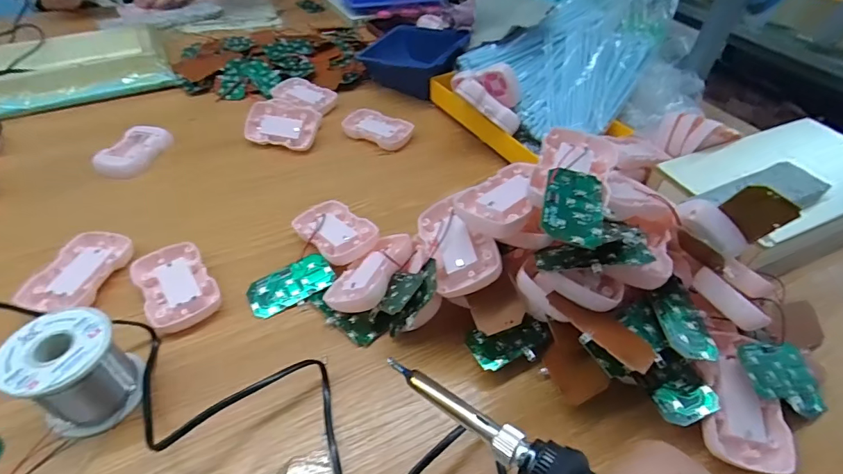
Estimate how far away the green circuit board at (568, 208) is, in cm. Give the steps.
Edges: (571, 169), (571, 244)
Physical span: about 4.9 cm
Span in the image = 244 - 169 = 75 px
Focal length: about 430 px
Depth = focal length * physical span / span in the image = 430 * 4.9 / 75 = 28.1 cm
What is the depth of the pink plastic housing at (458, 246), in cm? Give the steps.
Edges: (442, 199), (476, 291)
Physical span: about 7.8 cm
Span in the image = sqrt((476 - 442)^2 + (291 - 199)^2) = 98 px
Depth = focal length * physical span / span in the image = 430 * 7.8 / 98 = 34.2 cm
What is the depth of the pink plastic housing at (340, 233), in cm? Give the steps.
Edges: (310, 207), (366, 254)
Physical span: about 7.0 cm
Span in the image = sqrt((366 - 310)^2 + (254 - 207)^2) = 73 px
Depth = focal length * physical span / span in the image = 430 * 7.0 / 73 = 41.2 cm
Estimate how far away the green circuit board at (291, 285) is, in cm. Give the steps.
Edges: (249, 305), (331, 266)
Physical span: about 8.0 cm
Span in the image = sqrt((331 - 249)^2 + (305 - 266)^2) = 91 px
Depth = focal length * physical span / span in the image = 430 * 8.0 / 91 = 37.8 cm
